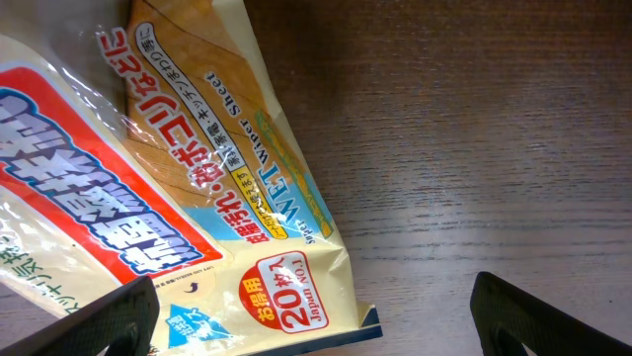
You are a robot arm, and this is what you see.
Q1. The spot at pixel (454, 14) vs the spot at pixel (111, 36): is the first one nearer the camera?
A1. no

Q2. What's the camera depth reading for the yellow packet at pixel (178, 169)? Reply in plain English.
A2. The depth is 88 millimeters.

Q3. Quick one: depth of the spot at pixel (211, 104)? Reply in plain English.
A3. Maybe 86 millimeters.

Q4. Camera-to-spot at pixel (596, 22) range? Reply in plain English.
A4. Roughly 113 millimeters.

Q5. Give me the direct distance from the spot at pixel (490, 131) to the yellow packet at pixel (178, 169). Reply in plain English.
A5. I get 119 millimeters.

Q6. Which one's further back, the spot at pixel (490, 131) or the spot at pixel (167, 33)? Reply in plain English.
A6. the spot at pixel (490, 131)

Q7. i need the depth for the spot at pixel (607, 86)
Reply in plain English.
A7. About 126 millimeters.

